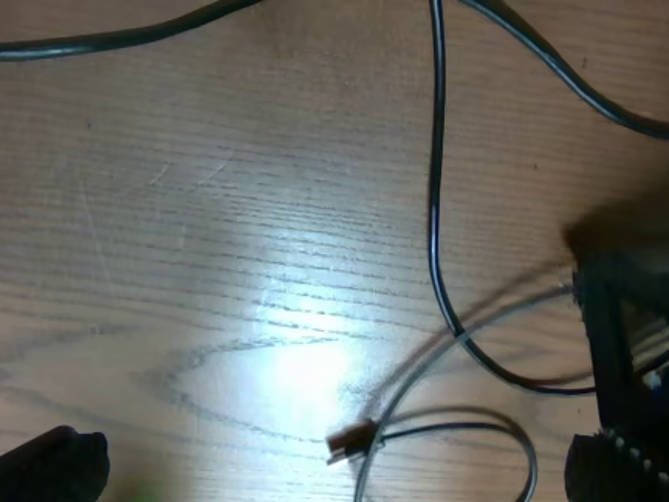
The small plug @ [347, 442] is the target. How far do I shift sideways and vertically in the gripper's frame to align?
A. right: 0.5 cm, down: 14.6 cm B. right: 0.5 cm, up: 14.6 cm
A. right: 0.5 cm, down: 14.6 cm
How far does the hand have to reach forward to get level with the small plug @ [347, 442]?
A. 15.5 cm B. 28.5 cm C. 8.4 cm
A. 15.5 cm
